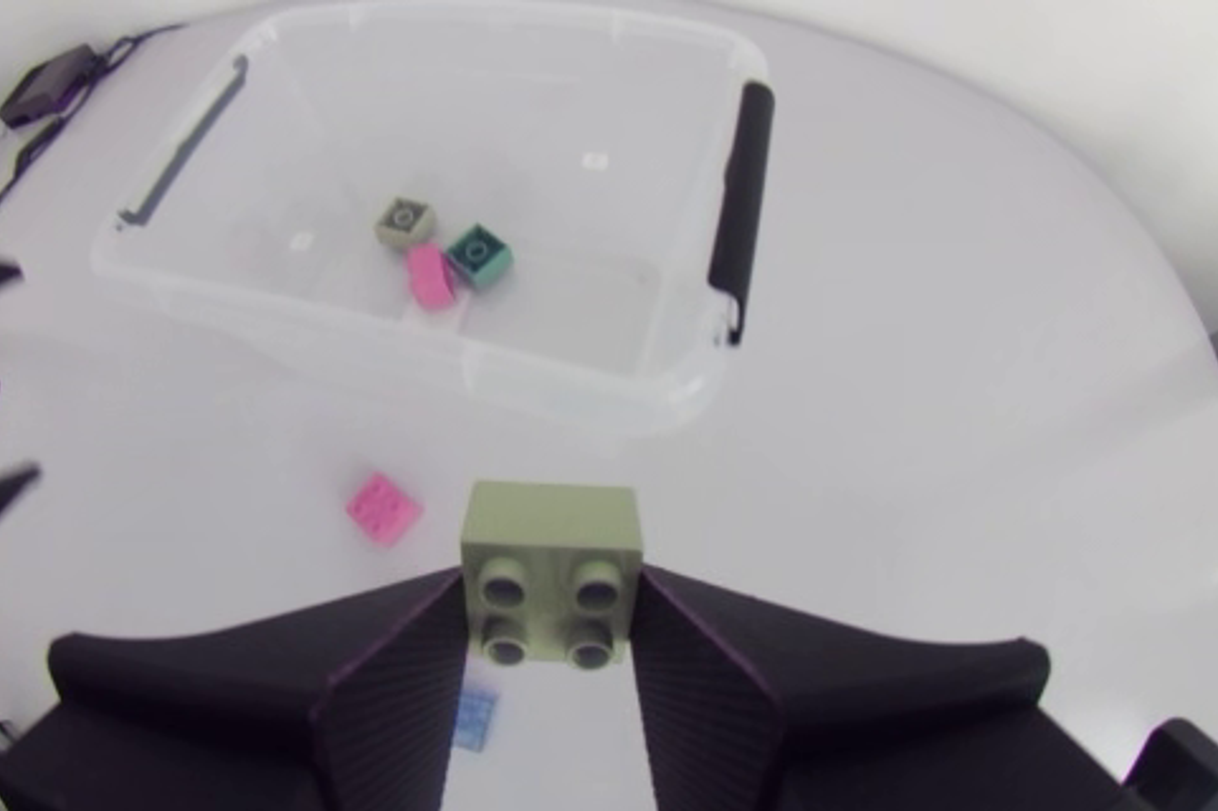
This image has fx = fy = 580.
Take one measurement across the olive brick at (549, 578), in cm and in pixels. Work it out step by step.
Real size ~ 3.4 cm
Edge pixels: (545, 660), (555, 485)
Size in the image = sqrt((555 - 545)**2 + (660 - 485)**2) = 175 px
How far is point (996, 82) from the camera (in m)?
0.40
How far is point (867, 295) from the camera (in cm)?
35.3
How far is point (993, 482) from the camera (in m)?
0.31
